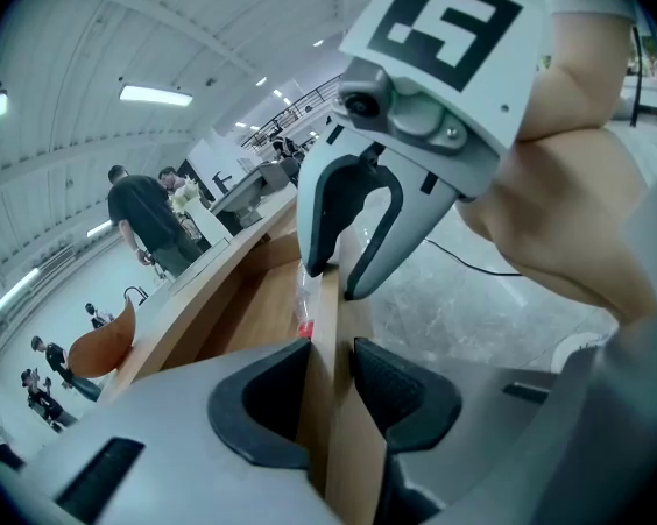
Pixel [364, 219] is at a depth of 1296 millimeters.
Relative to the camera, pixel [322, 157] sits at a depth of 119 millimeters.
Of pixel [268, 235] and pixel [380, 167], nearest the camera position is pixel [380, 167].
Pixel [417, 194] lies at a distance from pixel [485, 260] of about 604 millimeters.
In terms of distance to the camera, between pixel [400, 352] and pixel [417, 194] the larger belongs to pixel [400, 352].
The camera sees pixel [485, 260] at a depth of 477 millimeters.
